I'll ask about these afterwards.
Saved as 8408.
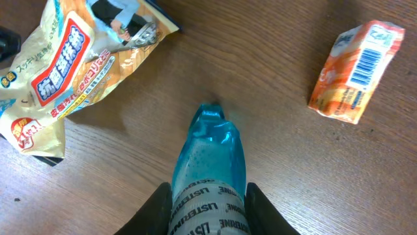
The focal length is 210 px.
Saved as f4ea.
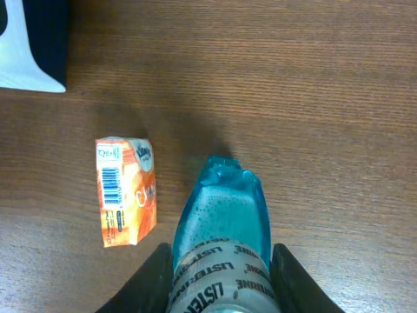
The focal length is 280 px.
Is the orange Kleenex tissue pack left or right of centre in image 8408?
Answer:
right
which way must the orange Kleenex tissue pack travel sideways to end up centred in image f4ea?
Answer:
right
